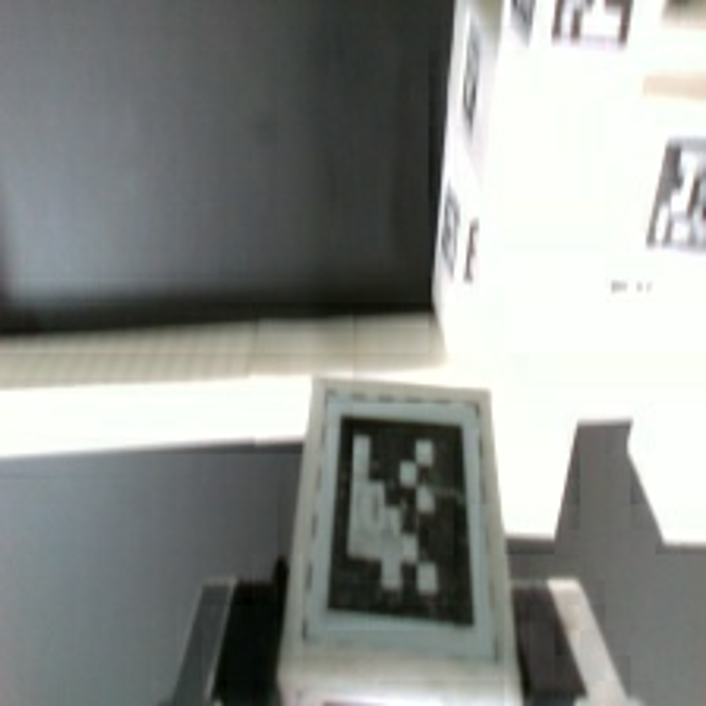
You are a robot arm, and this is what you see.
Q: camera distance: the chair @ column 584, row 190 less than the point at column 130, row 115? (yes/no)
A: Yes
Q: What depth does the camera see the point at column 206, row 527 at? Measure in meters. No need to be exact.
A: 0.31 meters
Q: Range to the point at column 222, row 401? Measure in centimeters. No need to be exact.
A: 25 centimeters
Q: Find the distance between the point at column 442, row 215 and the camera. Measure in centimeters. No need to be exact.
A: 24 centimeters
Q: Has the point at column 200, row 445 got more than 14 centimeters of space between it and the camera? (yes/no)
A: Yes
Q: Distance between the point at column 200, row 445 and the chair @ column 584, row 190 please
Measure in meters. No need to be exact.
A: 0.23 meters
